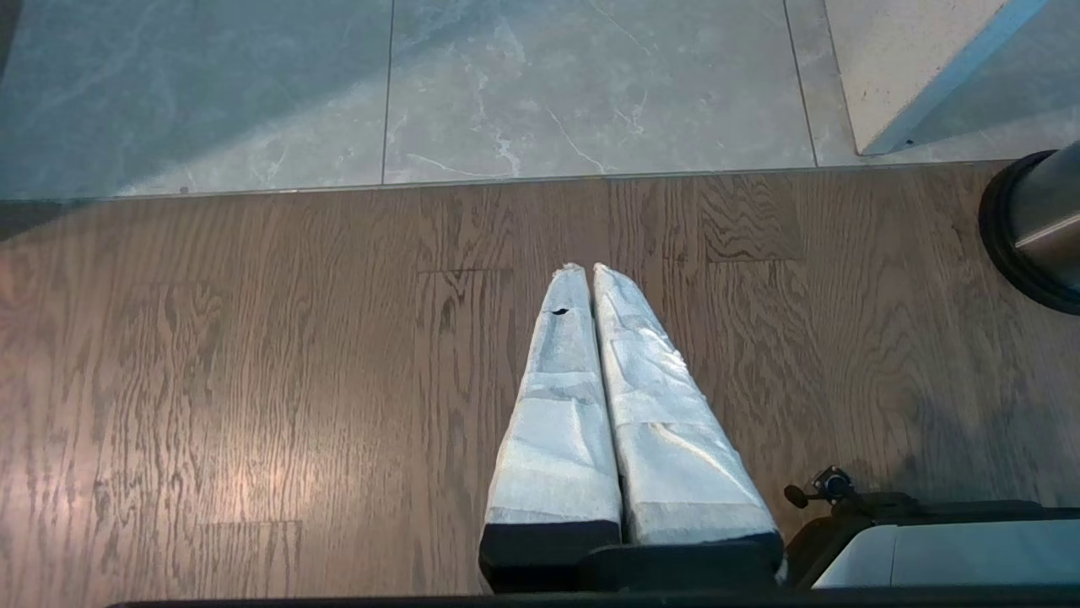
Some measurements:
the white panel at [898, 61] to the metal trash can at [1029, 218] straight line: 26.1cm
